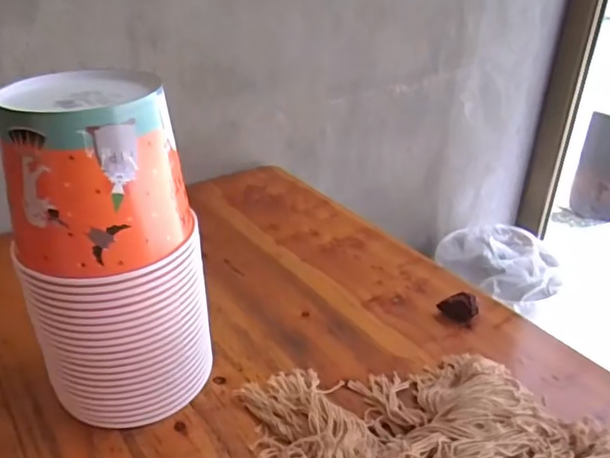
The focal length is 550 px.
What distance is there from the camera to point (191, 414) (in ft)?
1.730

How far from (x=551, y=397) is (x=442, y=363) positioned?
0.111m

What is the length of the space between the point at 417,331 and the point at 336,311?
0.096m

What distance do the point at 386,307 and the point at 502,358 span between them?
0.138 m

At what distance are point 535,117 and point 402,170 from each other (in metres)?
0.480

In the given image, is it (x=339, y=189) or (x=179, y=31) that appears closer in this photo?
(x=179, y=31)

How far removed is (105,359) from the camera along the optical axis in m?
0.473

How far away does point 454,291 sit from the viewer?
68.6cm

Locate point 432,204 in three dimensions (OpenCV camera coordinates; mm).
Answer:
(318, -63, 1399)

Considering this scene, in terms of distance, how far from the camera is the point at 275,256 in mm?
769

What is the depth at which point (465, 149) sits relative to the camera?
1.380 meters

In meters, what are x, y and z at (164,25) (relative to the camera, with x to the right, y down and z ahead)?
(-0.213, -0.309, 0.824)

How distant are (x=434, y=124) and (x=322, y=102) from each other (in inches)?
13.06

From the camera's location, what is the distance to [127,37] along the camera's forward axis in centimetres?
78.4

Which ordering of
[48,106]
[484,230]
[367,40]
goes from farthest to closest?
[484,230], [367,40], [48,106]

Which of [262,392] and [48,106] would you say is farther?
[262,392]

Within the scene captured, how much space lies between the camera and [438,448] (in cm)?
45.0

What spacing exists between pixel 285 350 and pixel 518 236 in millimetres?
878

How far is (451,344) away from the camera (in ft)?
2.021

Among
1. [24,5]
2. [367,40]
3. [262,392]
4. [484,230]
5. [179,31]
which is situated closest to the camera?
[262,392]

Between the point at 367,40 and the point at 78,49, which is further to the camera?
the point at 367,40

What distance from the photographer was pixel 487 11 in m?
1.212

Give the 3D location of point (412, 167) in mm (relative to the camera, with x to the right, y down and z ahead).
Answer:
(248, -144, 1293)
